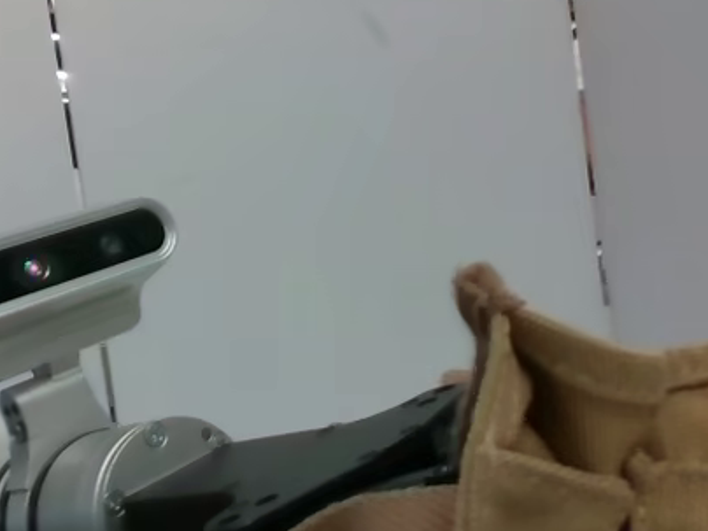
Question: Point (x=579, y=137): how much farther than point (x=23, y=237)?
A: 91cm
B: 52cm
C: 159cm
D: 30cm
Answer: B: 52cm

Question: Estimate the distance from the camera to point (x=200, y=356).
A: 45cm
B: 76cm
Answer: B: 76cm

Question: At what distance from the camera does point (x=100, y=132) appear?
A: 47cm
B: 73cm
C: 176cm
D: 113cm
Answer: B: 73cm

Question: What's the depth to point (x=2, y=312)?
A: 99cm
B: 54cm
C: 30cm
Answer: C: 30cm

